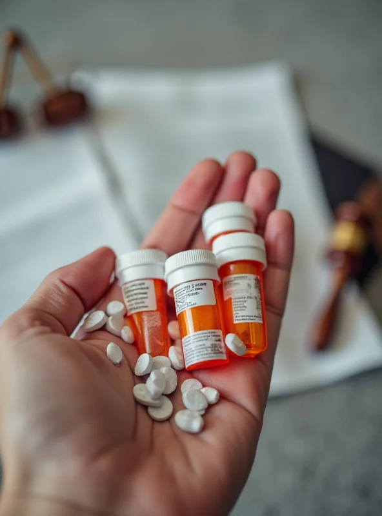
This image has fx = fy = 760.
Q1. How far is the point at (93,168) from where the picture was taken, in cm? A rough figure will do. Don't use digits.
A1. fifty-five centimetres

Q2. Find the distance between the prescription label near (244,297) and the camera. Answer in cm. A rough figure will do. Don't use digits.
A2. thirty-six centimetres

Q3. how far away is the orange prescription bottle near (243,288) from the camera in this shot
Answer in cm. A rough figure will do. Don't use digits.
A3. thirty-six centimetres

